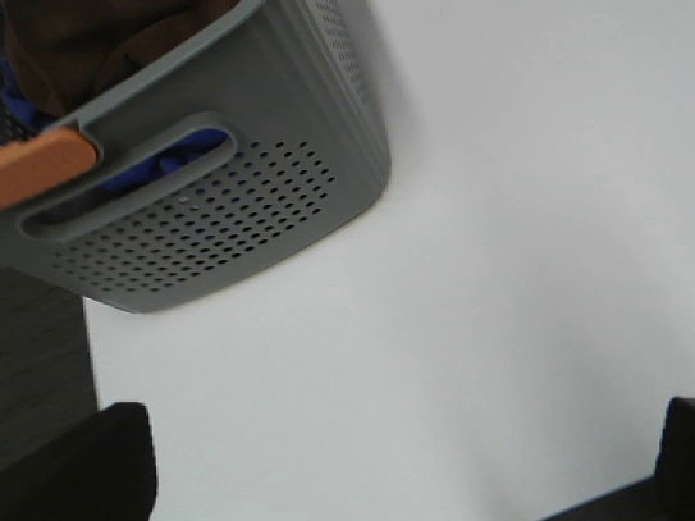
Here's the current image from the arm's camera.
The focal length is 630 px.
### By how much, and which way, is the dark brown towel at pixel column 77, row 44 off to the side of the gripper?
left by 20.9 centimeters

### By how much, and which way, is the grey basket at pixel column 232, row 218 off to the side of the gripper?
left by 10.1 centimeters

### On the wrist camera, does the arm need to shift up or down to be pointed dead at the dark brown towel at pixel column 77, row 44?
up

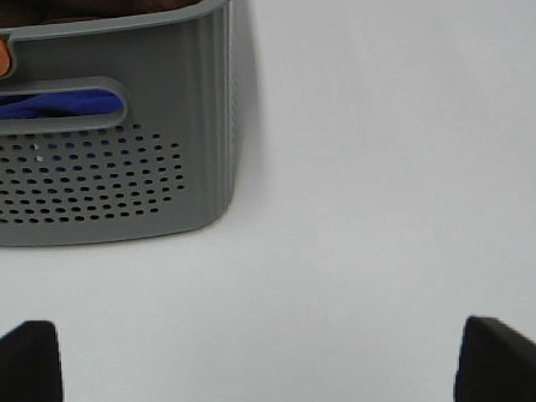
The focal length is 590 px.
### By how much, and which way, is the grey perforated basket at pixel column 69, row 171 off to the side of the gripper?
left by 11.6 centimeters

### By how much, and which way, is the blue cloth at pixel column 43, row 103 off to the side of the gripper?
left by 12.2 centimeters

